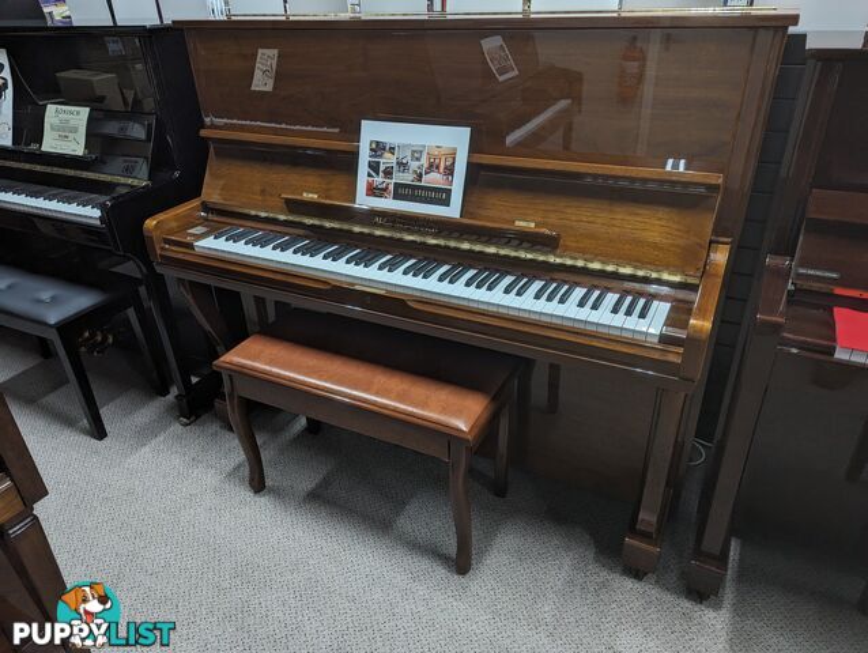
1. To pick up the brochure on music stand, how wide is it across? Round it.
The estimated width of the brochure on music stand is 0.3 meters.
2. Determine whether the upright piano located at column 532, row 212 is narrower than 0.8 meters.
no
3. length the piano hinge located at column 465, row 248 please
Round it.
Along its longest axis, the piano hinge located at column 465, row 248 measures 1.2 meters.
